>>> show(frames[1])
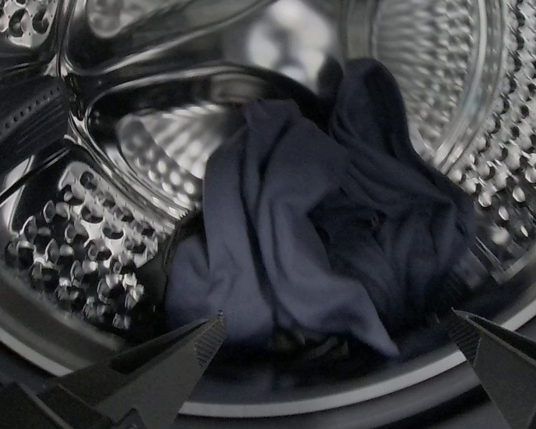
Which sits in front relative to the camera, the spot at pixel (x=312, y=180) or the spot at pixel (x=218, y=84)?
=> The spot at pixel (x=312, y=180)
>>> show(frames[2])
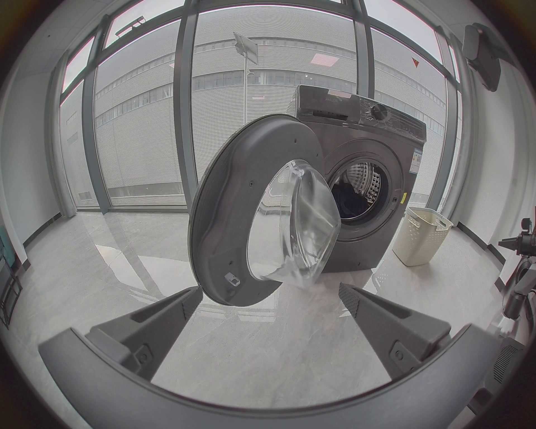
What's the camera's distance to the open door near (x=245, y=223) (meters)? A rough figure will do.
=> 0.20 m
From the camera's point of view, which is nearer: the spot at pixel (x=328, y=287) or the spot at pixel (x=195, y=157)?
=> The spot at pixel (x=328, y=287)
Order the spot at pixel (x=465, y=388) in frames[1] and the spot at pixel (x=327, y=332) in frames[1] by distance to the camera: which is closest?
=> The spot at pixel (x=465, y=388) in frames[1]
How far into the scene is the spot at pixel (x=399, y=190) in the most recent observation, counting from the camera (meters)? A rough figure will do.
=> 0.50 m
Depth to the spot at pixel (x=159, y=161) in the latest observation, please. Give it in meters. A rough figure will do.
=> 1.13 m
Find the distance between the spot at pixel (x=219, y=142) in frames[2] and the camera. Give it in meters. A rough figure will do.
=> 1.11 m
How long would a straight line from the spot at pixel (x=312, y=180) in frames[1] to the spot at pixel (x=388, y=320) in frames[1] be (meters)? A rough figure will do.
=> 0.10 m
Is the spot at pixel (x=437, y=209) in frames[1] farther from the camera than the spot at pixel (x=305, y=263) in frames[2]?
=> No
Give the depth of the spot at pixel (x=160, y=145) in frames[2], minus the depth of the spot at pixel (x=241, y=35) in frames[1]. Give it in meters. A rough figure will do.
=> 0.89 m
